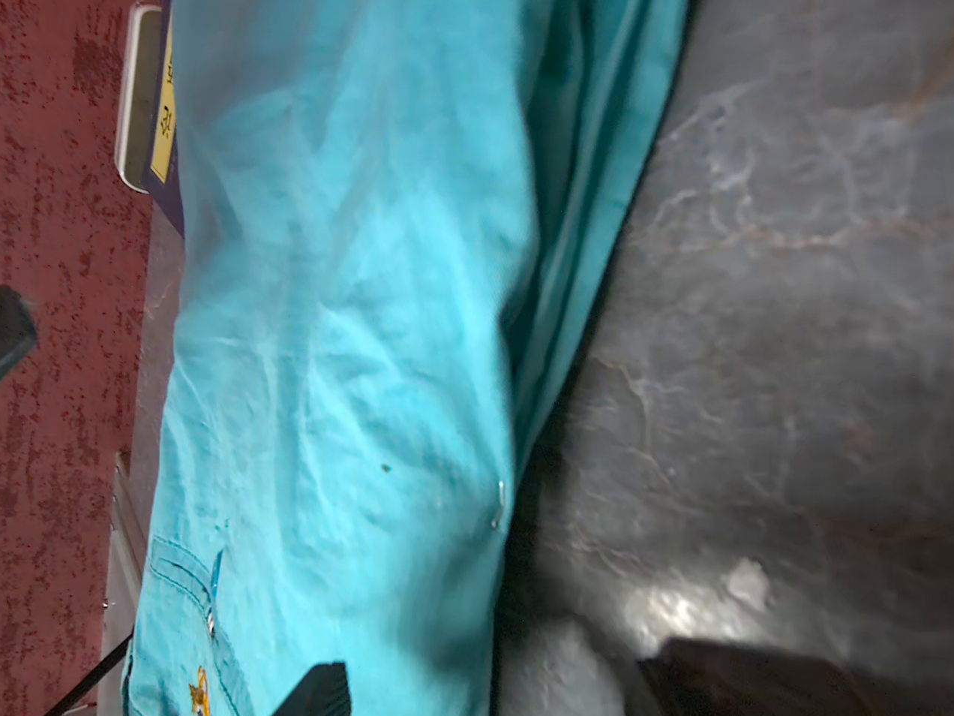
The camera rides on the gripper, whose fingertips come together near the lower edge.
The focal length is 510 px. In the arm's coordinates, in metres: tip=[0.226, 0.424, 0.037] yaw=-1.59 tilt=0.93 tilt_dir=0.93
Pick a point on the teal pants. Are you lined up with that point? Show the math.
Teal pants: at (353, 315)
Where the gripper would land, going straight down: (570, 655)
Gap right in the image ≈ -0.038 m
Gap up in the image ≈ 0.072 m
Image right, in the arm's axes = (cos(yaw), sin(yaw)) = (cos(-1.59), sin(-1.59)) = (-0.019, -1.000)
Image up, in the arm's axes = (-sin(yaw), cos(yaw)) = (1.000, -0.019)
Move = gap right * image right + gap up * image up = -0.038 * (-0.019, -1.000) + 0.072 * (1.000, -0.019) = (0.073, 0.037) m
Goal = tip + move = (0.226, 0.424) + (0.073, 0.037) = (0.299, 0.461) m
Length of the move = sqrt(0.073^2 + 0.037^2) = 0.082 m
Lined up (within 0.02 m)? 0.082 >= 0.02, so no
